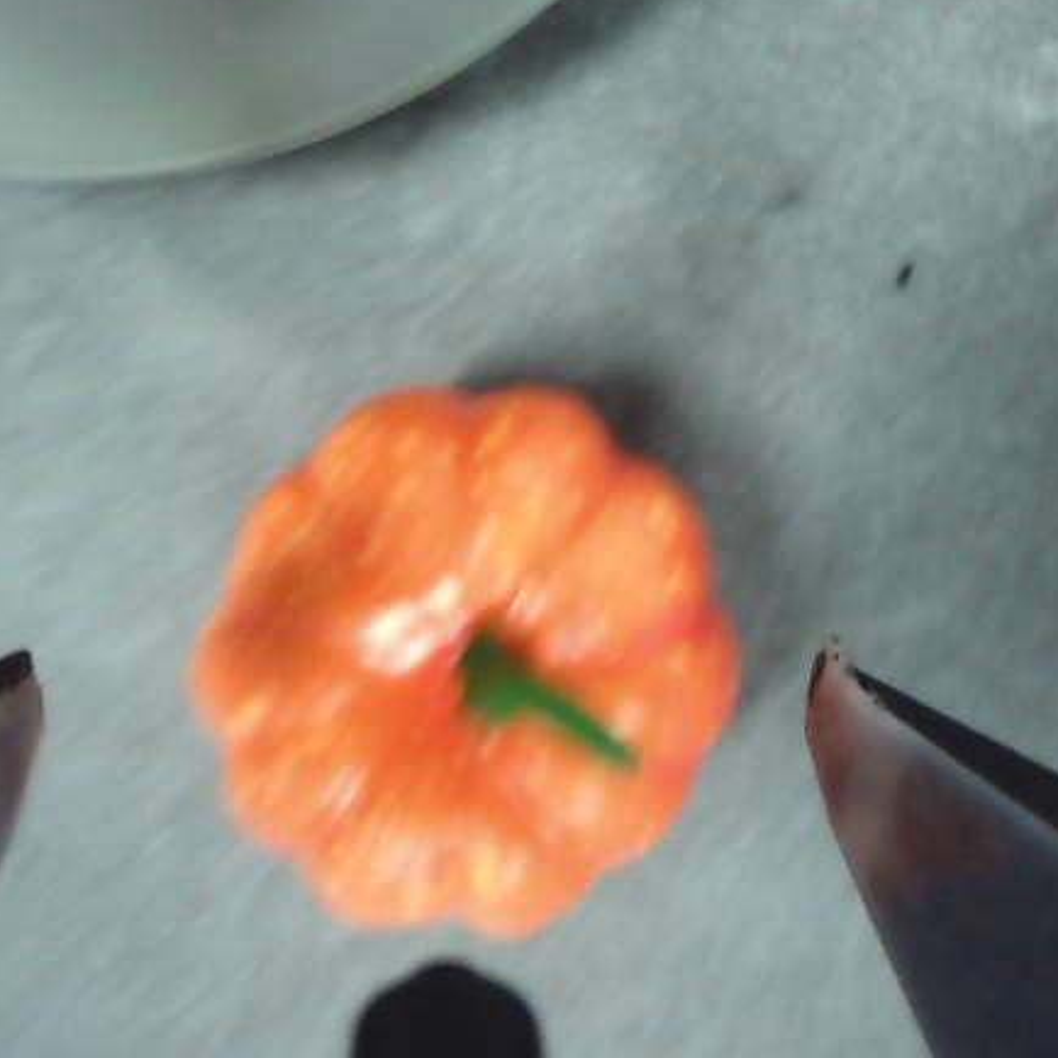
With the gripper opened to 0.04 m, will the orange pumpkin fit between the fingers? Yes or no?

No

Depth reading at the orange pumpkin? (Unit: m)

0.157 m

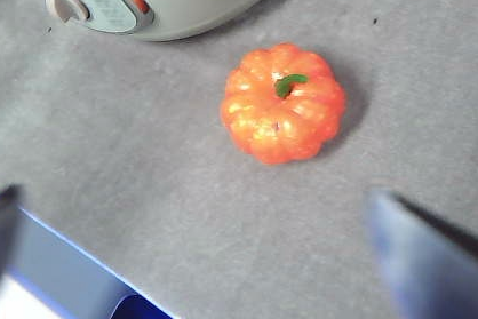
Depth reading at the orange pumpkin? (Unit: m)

0.331 m

